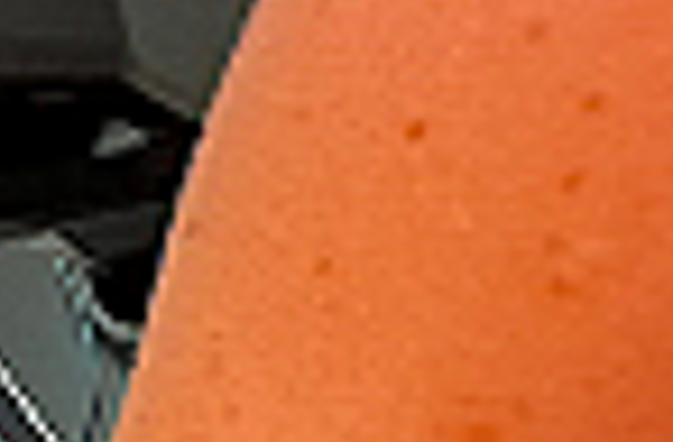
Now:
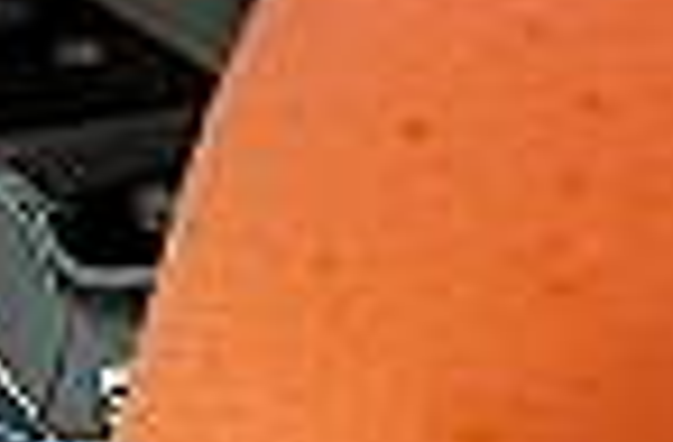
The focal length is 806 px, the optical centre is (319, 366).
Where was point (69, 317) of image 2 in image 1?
[106, 371]
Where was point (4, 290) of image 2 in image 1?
[39, 337]
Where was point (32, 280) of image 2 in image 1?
[69, 333]
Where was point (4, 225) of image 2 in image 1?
[43, 278]
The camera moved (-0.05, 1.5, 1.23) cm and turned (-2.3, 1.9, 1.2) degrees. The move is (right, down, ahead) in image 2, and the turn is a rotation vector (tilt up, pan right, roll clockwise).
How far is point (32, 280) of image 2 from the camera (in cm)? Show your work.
Same point in image 1: (69, 333)
Lens distortion: small
Without the rotation = (69, 333) rotated by (2.3, -1.9, -1.2) degrees = (38, 306)
Shift in y = 306 - 280 = 26 px
Pixels from centre = 306 - 366 = -60 px
Depth = (focal length * move down - pixels from centre * move ahead) / shift = (806 * 1.5 - (-60) * 1.23) / 26 = (1209 - (-73.8)) / 26 = 1282.8 / 26 = 49.3 cm
